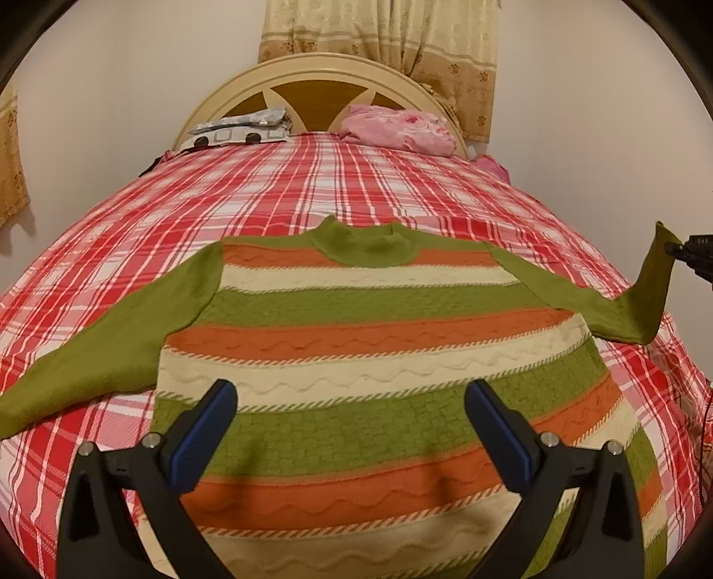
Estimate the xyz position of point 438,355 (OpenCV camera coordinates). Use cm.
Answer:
(6.9, 3.7, 19.8)

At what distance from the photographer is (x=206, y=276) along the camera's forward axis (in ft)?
0.808

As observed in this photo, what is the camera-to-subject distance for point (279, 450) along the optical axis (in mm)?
135

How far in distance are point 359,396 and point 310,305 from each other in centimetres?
9.6

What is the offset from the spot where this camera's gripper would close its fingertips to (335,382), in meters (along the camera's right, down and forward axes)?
(-0.008, 0.015, 0.044)

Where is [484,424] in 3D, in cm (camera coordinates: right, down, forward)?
(5.2, 4.5, 8.9)

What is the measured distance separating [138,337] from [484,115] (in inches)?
71.69

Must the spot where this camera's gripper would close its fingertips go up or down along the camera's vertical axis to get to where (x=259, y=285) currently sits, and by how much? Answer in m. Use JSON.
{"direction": "up", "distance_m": 0.055}

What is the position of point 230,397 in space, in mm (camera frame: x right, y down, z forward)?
(-49, 37, 100)

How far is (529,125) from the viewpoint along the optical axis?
1.196 meters

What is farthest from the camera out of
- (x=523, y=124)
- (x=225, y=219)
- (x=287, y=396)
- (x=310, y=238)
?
(x=523, y=124)

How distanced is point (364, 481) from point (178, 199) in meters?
0.574

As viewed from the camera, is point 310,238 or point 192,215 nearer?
point 310,238

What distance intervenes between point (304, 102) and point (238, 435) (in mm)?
1508

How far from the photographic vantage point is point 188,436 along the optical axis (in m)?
0.068

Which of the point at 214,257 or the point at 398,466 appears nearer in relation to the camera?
the point at 398,466

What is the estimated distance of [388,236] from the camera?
0.316 meters

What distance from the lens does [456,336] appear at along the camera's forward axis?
0.706 feet

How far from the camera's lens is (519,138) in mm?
1266

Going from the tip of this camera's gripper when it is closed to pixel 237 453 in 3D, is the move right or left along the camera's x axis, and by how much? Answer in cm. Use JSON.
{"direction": "left", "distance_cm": 6.3}

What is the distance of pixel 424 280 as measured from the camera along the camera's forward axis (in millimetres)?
277

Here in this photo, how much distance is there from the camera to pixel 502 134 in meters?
1.266

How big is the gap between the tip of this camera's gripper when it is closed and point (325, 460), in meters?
0.051

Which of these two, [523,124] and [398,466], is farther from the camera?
[523,124]

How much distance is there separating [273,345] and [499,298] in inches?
9.12

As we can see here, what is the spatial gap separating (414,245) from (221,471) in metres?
0.308

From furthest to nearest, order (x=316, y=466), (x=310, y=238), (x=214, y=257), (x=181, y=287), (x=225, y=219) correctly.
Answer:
(x=225, y=219)
(x=310, y=238)
(x=214, y=257)
(x=181, y=287)
(x=316, y=466)
